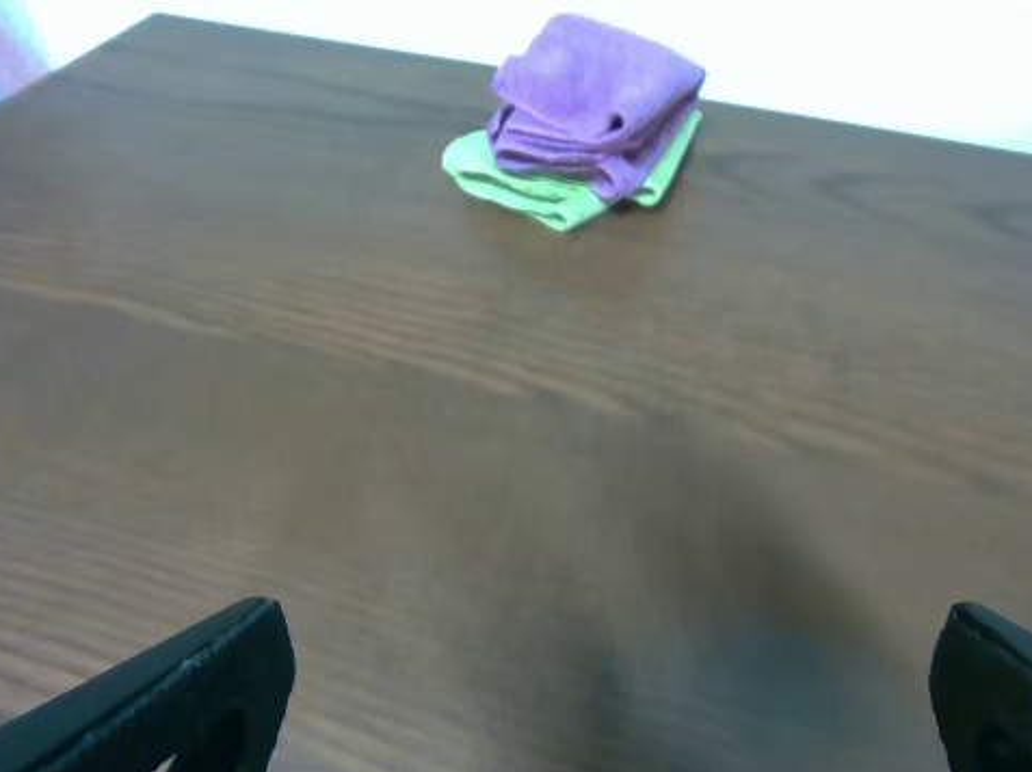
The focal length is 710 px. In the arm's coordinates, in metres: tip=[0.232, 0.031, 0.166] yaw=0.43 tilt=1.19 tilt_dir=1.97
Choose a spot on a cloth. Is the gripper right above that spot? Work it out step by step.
Cloth: at (598, 87)
Going straight down, the gripper lands: below the image
Offset right in the image ≈ 0.002 m
Offset up in the image ≈ 0.391 m
Image right, in the arm's axes = (cos(yaw), sin(yaw)) = (cos(0.43), sin(0.43)) = (0.909, 0.417)
Image up, in the arm's axes = (-sin(yaw), cos(yaw)) = (-0.417, 0.909)
Move = offset right * image right + offset up * image up = 0.002 * (0.909, 0.417) + 0.391 * (-0.417, 0.909) = (-0.161, 0.356) m
New position = tip + move = (0.232, 0.031) + (-0.161, 0.356) = (0.071, 0.387) m
Length of the move = sqrt((-0.161)^2 + 0.356^2) = 0.391 m
Lined up (within 0.02 m)? 0.391 >= 0.02, so no
